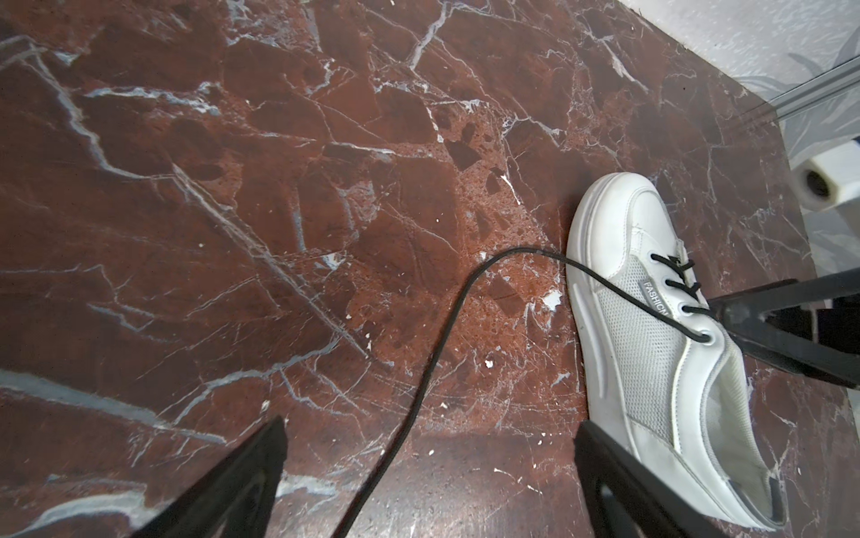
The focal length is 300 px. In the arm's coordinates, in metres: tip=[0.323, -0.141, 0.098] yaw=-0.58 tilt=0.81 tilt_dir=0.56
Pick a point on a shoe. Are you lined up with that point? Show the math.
Shoe: at (667, 383)
Spot straight below the gripper: (361, 401)
Error right in the image ~ 0.180 m
Error up in the image ~ 0.007 m
Image right, in the arm's axes = (cos(yaw), sin(yaw)) = (cos(-0.58), sin(-0.58)) = (0.836, -0.548)
Image up, in the arm's axes = (-sin(yaw), cos(yaw)) = (0.548, 0.836)
Move = error right * image right + error up * image up = 0.180 * (0.836, -0.548) + 0.007 * (0.548, 0.836) = (0.154, -0.093) m
Goal = tip + move = (0.323, -0.141) + (0.154, -0.093) = (0.477, -0.234) m
Length of the move = sqrt(0.154**2 + (-0.093)**2) = 0.180 m
Lined up (within 0.02 m)? 0.180 >= 0.02, so no
